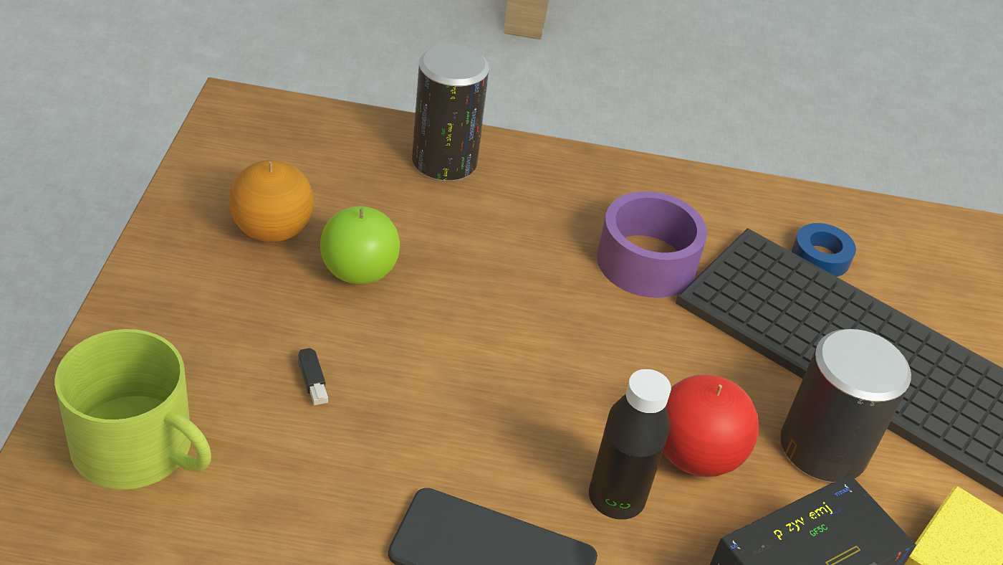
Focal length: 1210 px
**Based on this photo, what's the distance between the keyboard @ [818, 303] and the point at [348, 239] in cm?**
It comes to 43.2 cm.

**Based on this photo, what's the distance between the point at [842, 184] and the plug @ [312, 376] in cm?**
It comes to 175.1 cm.

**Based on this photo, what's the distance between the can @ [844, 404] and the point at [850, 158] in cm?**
It comes to 174.8 cm.

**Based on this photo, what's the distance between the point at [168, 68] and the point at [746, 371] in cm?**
It comes to 179.8 cm.

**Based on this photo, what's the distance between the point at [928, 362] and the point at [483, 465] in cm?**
It comes to 41.4 cm.

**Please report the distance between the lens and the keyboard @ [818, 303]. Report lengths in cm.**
Roughly 111.5 cm.

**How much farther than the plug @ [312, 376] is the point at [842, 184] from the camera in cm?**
About 150.4 cm further away.

